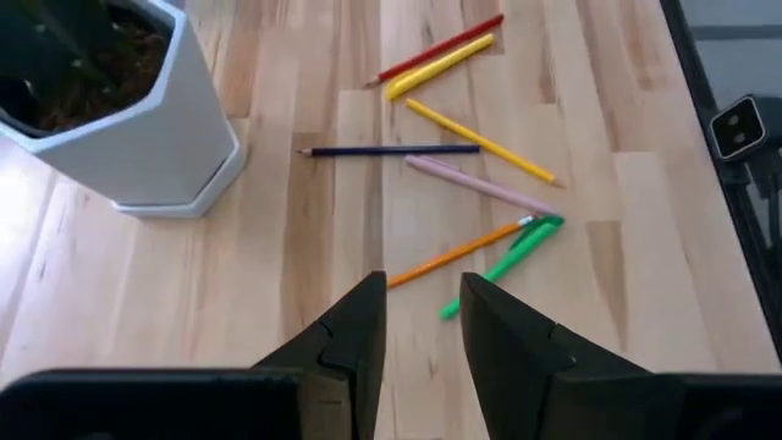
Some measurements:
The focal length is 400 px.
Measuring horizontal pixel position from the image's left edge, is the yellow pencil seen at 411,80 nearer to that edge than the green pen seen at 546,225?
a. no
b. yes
b

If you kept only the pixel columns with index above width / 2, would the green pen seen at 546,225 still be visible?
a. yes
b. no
a

